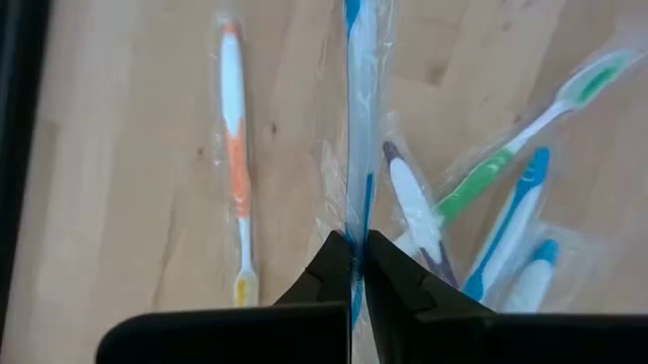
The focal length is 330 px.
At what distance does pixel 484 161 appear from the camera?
0.181 meters

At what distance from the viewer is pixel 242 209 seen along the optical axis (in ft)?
0.677

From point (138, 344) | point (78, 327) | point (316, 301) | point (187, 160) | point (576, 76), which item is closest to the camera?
point (138, 344)

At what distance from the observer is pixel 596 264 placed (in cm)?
18.0

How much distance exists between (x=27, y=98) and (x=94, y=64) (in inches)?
2.12

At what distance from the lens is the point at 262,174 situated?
202 mm

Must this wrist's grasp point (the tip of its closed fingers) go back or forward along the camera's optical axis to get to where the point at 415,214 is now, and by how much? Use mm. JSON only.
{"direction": "forward", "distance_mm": 80}

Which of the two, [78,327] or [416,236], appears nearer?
[416,236]

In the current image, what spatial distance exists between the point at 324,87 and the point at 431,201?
9.0cm

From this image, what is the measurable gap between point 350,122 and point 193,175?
0.105 meters

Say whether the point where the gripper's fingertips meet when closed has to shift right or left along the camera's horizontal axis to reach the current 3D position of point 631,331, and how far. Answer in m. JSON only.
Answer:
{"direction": "right", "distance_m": 0.023}

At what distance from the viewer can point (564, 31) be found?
168 millimetres

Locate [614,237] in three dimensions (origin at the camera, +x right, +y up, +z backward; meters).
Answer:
(0.157, -0.028, -0.177)

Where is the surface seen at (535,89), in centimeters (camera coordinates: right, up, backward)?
(11.2, 5.1, -17.4)

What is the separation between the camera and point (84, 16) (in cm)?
20.6

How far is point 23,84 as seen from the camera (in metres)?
0.212

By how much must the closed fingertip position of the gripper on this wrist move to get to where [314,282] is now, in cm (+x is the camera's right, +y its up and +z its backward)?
(-1.3, -0.2, 3.9)

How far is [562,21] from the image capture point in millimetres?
168

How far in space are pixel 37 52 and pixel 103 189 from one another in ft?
0.322

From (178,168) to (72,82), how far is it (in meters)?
0.092

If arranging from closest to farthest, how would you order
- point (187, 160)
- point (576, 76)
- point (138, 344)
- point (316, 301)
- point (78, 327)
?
point (138, 344)
point (316, 301)
point (576, 76)
point (187, 160)
point (78, 327)

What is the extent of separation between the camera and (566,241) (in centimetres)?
18.1

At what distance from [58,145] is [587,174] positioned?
12.90 inches

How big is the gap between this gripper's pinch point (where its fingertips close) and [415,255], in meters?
0.094

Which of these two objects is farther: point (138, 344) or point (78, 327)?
point (78, 327)

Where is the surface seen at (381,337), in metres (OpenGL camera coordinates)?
(0.014, -0.038, -0.082)

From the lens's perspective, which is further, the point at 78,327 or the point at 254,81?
the point at 78,327
